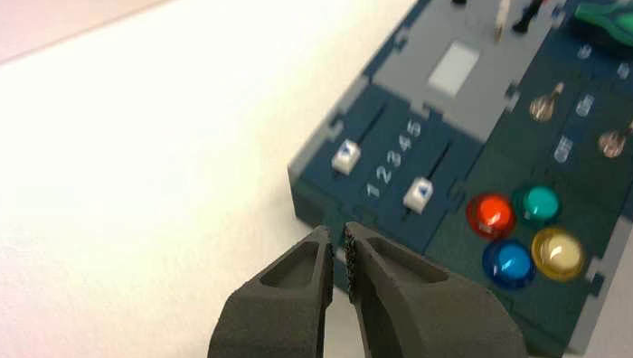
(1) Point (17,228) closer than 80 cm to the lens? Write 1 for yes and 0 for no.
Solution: 1
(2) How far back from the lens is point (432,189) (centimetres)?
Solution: 28.3 cm
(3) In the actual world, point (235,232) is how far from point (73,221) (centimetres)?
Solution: 16.0 cm
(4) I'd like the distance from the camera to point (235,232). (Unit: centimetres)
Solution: 37.2 cm
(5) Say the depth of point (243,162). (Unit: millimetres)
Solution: 400 mm
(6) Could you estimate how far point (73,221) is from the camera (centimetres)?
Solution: 37.6 cm
